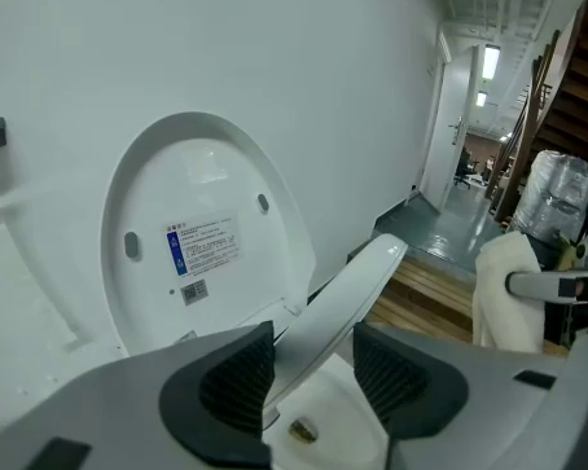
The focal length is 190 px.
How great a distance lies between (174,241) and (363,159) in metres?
1.001

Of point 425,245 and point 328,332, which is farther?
point 425,245

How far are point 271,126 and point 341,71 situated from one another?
1.352 feet

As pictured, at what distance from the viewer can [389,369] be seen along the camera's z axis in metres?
0.061

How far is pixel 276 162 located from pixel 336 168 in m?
0.355

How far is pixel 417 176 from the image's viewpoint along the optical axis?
8.671ft

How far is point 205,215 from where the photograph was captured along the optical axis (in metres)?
0.347

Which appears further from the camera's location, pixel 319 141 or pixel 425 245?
pixel 425 245

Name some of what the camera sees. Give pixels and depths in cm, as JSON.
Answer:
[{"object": "seat", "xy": [342, 291], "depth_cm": 10.2}]

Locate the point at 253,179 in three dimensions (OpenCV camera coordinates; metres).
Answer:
(-0.087, -0.117, 0.401)

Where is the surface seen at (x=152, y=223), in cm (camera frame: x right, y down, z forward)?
(-22.8, -1.8, 28.0)

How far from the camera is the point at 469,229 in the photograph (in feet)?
5.533

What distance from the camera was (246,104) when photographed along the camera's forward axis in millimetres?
458

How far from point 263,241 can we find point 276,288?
142 millimetres

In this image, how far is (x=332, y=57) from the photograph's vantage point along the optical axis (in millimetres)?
559

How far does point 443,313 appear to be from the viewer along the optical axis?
3.109 feet

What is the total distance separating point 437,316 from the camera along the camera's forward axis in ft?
3.199

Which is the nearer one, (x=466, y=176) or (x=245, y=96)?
(x=245, y=96)
